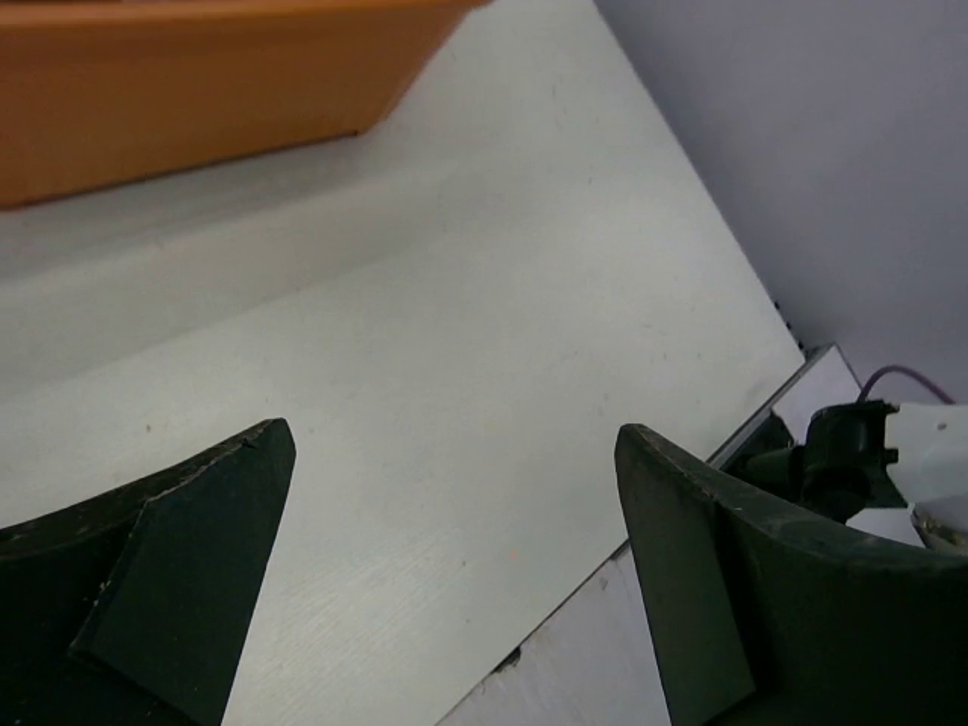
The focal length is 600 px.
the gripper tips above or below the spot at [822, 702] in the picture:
above
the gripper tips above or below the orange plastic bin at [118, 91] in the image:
below
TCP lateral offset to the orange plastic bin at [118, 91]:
6.3 inches to the left
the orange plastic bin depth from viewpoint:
10.8 inches
